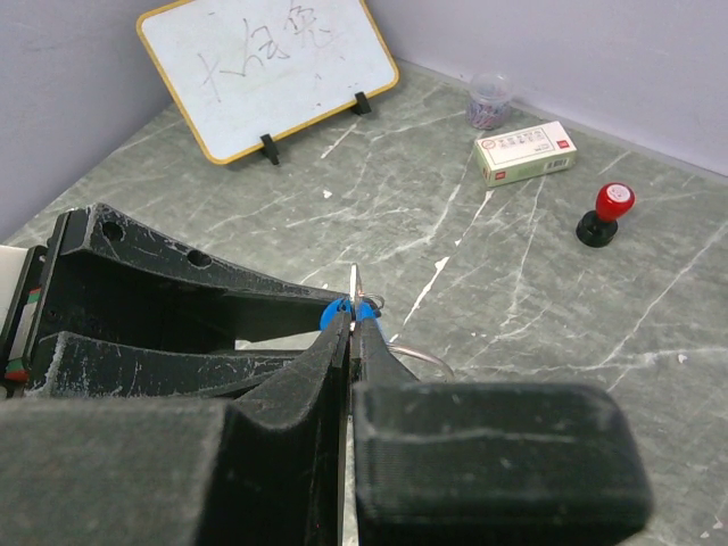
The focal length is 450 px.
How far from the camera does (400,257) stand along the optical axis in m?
0.528

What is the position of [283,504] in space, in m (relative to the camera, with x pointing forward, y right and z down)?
(0.050, -0.010, 0.026)

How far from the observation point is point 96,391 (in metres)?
0.135

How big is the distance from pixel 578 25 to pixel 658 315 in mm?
357

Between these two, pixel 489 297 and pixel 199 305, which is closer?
pixel 199 305

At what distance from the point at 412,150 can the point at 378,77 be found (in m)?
0.126

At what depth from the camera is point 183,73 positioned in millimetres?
576

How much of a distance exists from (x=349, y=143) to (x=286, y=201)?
0.127 meters

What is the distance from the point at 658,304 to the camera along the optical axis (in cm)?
47.8

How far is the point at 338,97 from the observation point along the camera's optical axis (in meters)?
0.626

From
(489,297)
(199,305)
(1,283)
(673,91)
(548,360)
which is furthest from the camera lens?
(673,91)

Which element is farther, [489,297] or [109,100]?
[109,100]

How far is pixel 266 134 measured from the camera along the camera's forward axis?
590 millimetres

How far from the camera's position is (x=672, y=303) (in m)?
0.477

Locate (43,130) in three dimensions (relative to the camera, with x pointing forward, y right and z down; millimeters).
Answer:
(583, -433, -184)

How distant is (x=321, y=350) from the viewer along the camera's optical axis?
110mm

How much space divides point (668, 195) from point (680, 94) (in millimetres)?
119

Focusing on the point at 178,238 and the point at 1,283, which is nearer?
the point at 1,283

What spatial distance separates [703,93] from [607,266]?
0.773 ft

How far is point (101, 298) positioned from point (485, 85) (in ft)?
1.839

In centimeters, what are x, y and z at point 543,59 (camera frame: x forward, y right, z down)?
(59.7, 23.0, -28.3)

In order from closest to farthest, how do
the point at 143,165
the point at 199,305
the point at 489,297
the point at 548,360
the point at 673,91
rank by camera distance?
the point at 199,305 < the point at 548,360 < the point at 489,297 < the point at 673,91 < the point at 143,165

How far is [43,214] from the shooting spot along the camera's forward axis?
603 millimetres
